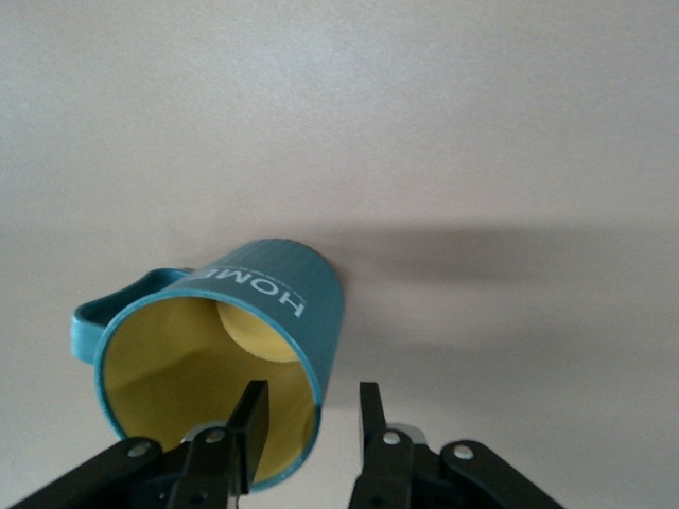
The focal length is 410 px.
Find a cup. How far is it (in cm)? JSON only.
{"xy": [175, 344], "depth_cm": 19.6}
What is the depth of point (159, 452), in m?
0.11
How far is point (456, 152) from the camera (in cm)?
19.7
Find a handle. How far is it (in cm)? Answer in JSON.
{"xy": [90, 318], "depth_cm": 18.9}
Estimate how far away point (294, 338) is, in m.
0.14
